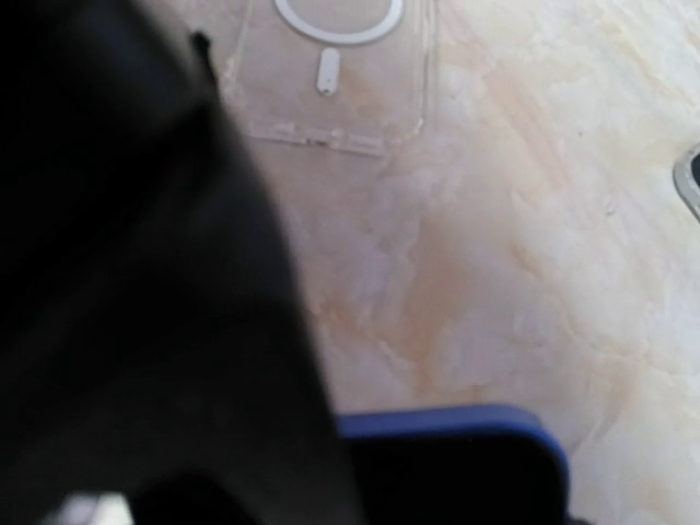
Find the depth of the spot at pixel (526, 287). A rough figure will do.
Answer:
20cm.
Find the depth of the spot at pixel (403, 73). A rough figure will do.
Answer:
22cm.
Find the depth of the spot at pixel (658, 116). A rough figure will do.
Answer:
24cm.
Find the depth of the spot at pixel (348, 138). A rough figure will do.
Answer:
20cm.
